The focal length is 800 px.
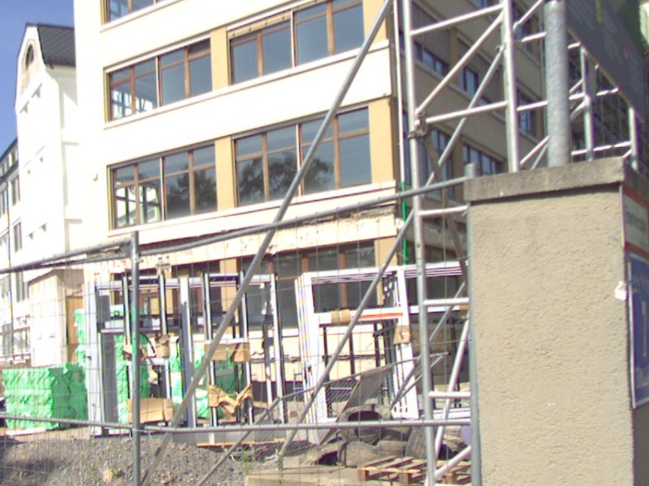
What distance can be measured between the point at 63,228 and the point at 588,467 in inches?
1532

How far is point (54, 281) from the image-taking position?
138 ft

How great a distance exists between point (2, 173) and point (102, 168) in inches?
1693

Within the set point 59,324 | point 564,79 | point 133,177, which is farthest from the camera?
point 59,324

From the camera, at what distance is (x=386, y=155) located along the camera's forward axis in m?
25.7

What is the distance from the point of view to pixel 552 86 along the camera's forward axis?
3.12 meters

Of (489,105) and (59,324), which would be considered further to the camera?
(59,324)

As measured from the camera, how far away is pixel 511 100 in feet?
15.0

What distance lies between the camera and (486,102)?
4.58 m

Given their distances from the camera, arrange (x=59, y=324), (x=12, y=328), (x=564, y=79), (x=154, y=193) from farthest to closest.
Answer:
(x=12, y=328) > (x=59, y=324) > (x=154, y=193) > (x=564, y=79)

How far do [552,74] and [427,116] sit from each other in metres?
1.58

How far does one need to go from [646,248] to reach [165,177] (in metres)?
28.1

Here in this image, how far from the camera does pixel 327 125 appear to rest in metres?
4.93

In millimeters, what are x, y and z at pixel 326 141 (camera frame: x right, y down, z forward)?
(-11, -588, 5023)

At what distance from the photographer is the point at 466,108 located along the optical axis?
465 cm

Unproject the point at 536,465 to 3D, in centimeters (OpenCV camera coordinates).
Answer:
(171, 180, 696)

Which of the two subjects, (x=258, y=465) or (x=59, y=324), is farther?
(x=59, y=324)

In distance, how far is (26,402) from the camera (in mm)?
16196

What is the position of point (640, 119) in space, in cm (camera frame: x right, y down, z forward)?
(279, -106, 823)

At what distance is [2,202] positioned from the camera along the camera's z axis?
68765 millimetres

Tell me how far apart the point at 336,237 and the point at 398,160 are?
2.91 meters

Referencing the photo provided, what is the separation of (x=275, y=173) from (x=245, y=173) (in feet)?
4.78

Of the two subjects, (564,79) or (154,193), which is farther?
(154,193)
